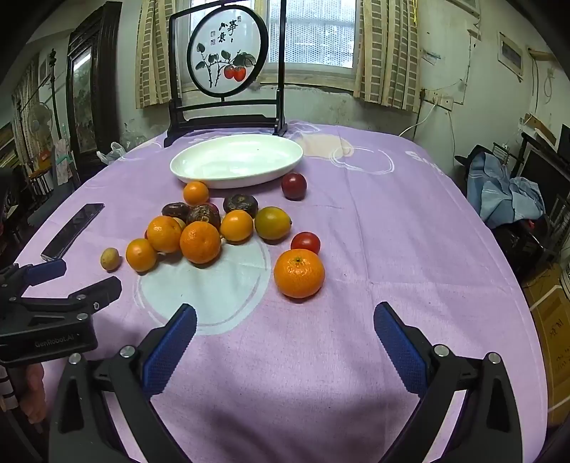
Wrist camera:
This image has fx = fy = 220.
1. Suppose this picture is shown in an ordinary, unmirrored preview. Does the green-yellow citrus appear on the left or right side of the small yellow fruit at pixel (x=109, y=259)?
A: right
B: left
A
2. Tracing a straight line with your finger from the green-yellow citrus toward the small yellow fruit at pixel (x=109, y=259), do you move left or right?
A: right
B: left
B
